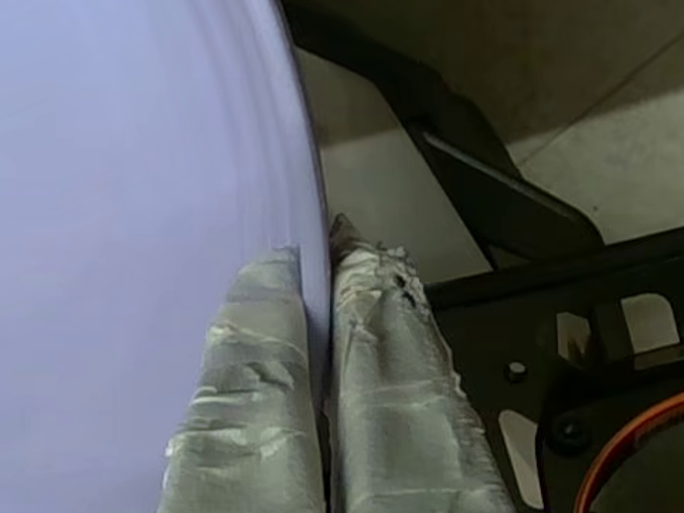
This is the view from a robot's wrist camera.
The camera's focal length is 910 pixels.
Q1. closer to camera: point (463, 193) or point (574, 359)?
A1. Point (574, 359)

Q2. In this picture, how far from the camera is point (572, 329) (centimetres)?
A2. 27.4 centimeters

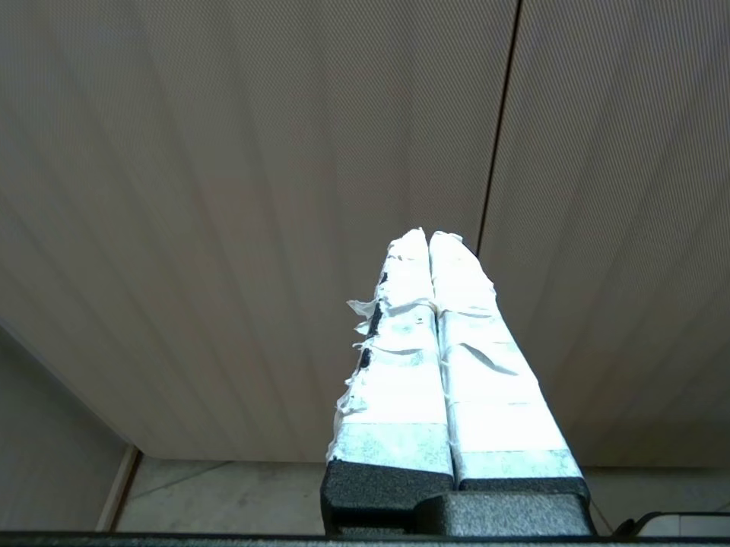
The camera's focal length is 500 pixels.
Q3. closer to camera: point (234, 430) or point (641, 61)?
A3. Point (641, 61)

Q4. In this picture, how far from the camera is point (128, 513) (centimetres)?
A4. 72.9 centimeters

